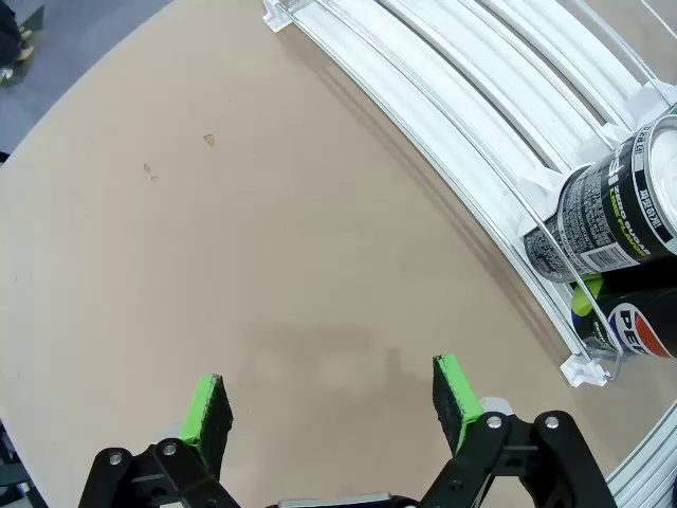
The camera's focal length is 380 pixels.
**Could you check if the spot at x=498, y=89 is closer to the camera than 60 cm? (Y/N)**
Y

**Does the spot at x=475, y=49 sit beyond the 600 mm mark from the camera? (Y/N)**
N

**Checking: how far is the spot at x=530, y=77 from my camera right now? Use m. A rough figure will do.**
0.25 m

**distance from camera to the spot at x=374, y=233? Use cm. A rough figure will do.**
25 cm

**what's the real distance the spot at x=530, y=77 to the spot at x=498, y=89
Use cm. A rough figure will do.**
3 cm

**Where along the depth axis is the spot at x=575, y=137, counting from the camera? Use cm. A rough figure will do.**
24 cm

